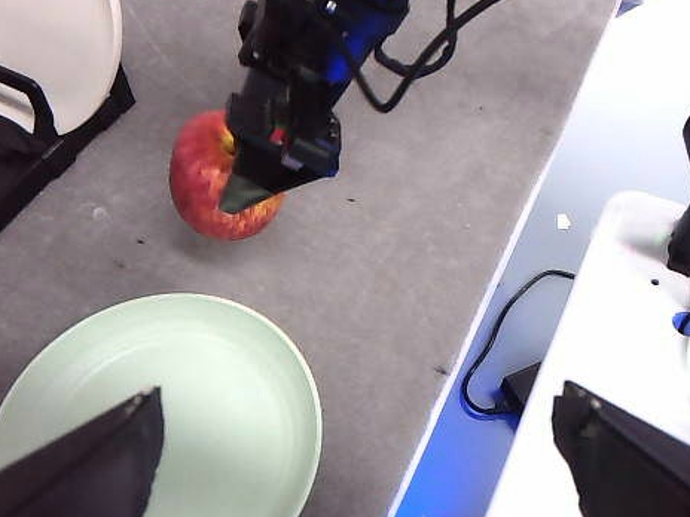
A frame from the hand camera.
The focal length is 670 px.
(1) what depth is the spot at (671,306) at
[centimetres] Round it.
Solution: 47cm.
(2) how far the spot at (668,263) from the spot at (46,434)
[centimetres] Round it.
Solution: 44cm.
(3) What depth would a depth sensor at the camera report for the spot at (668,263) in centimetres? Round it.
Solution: 49cm.
